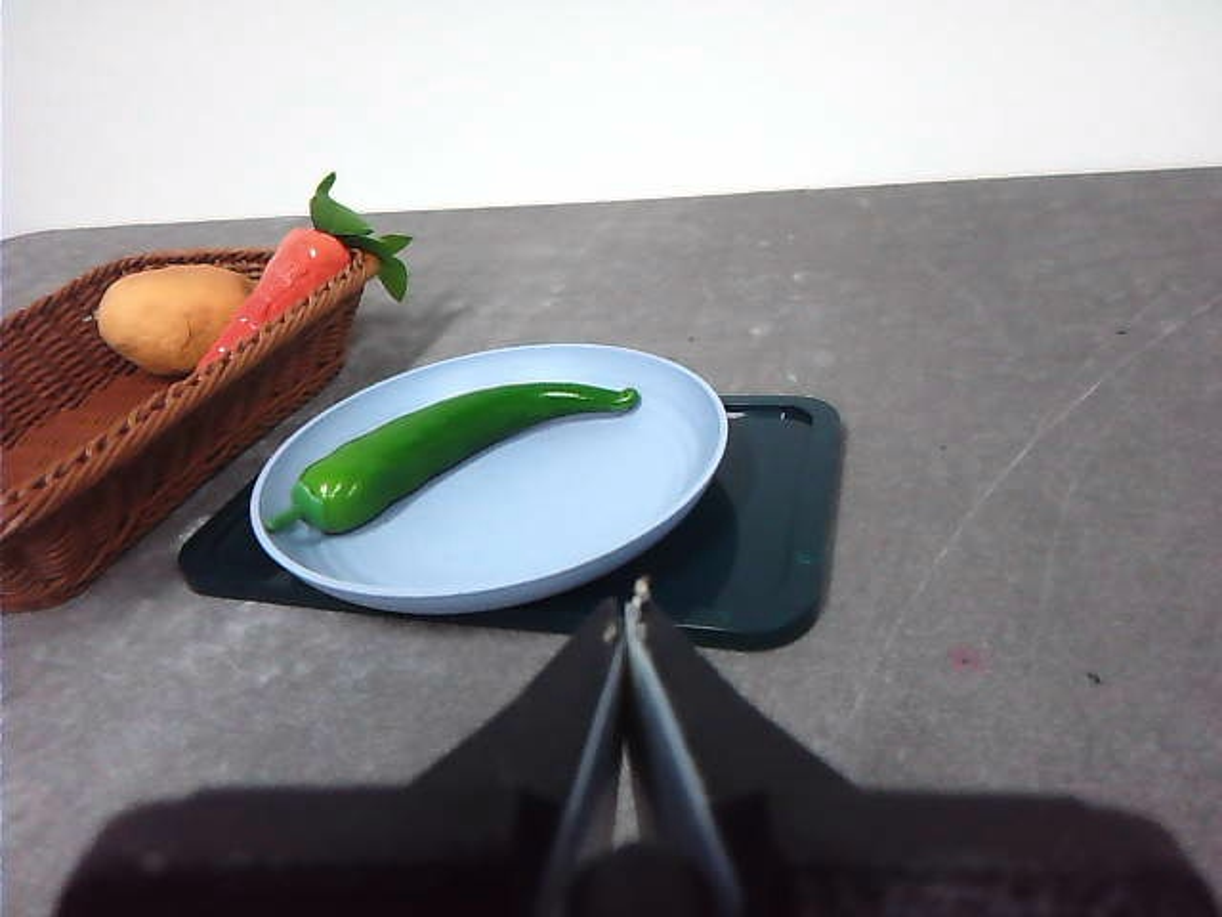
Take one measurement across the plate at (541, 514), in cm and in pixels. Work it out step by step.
Physical size ≈ 18.9 cm
Edges: (255, 527), (726, 432)
Apparent size = √((726 − 255)² + (527 − 432)²) = 480 px
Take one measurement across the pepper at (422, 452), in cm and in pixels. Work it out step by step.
Physical size ≈ 15.0 cm
Edges: (272, 517), (580, 384)
Apparent size = √((580 − 272)² + (517 − 384)²) = 335 px
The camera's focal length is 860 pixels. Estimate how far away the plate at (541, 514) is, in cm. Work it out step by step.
Depth = focal length × physical size ÷ apparent size = 860 × 18.9 ÷ 480 = 33.9 cm
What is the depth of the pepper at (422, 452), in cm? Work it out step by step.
Depth = focal length × physical size ÷ apparent size = 860 × 15.0 ÷ 335 = 38.5 cm
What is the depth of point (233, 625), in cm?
33.3
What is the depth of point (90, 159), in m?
0.826
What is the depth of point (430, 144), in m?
0.747
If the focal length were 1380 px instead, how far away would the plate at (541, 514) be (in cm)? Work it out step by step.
Depth = focal length × physical size ÷ apparent size = 1380 × 18.9 ÷ 480 = 54.3 cm
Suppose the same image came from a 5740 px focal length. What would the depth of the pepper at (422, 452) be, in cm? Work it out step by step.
Depth = focal length × physical size ÷ apparent size = 5740 × 15.0 ÷ 335 = 257.0 cm
